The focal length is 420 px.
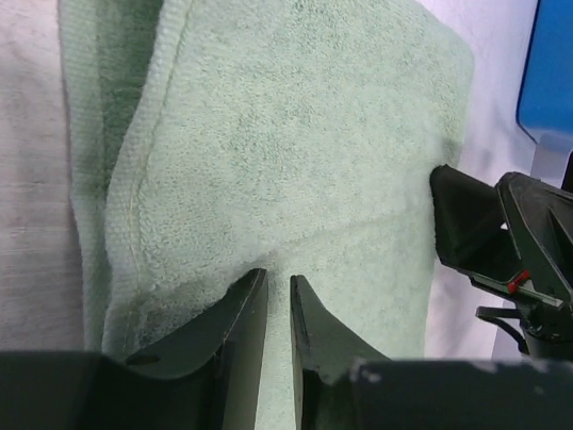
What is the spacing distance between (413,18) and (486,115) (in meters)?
0.182

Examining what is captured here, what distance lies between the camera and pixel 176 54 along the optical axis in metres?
0.109

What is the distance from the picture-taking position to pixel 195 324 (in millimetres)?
94

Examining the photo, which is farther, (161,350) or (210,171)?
(210,171)

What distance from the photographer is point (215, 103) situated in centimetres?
12.3

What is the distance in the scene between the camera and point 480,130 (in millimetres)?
358

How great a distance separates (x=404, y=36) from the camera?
0.210 meters

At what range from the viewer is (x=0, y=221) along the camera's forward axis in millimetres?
86

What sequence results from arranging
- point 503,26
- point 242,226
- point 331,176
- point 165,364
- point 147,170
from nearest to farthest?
point 165,364 → point 147,170 → point 242,226 → point 331,176 → point 503,26

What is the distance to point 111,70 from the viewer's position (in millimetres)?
99

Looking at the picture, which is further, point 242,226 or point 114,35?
point 242,226

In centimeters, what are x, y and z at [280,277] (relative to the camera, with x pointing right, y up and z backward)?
(-0.2, -2.4, -16.2)

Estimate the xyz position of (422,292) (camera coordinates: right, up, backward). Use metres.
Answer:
(0.099, -0.056, -0.303)

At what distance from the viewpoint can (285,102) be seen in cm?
14.8

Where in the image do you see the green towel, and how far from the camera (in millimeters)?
(303, 133), 158 millimeters

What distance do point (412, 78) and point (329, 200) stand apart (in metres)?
0.094

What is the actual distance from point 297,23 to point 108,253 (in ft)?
0.325
